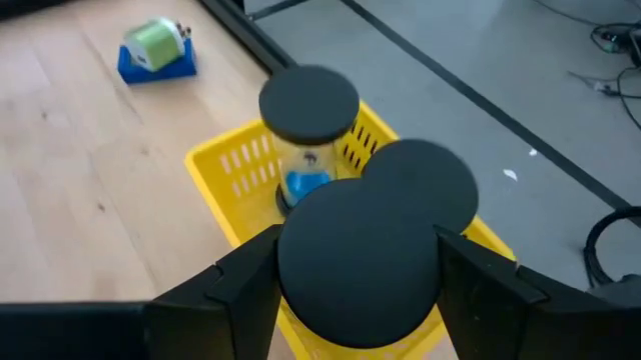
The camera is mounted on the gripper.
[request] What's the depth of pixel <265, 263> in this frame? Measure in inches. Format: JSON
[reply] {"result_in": 3.1}
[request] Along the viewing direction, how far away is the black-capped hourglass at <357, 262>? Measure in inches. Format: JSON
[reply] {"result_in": 3.5}
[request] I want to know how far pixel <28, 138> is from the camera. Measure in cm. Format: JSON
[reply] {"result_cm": 25.2}
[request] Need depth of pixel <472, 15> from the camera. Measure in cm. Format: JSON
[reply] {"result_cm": 178.8}
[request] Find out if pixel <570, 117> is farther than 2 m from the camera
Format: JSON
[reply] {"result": false}
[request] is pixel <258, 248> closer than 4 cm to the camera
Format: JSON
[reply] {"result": false}
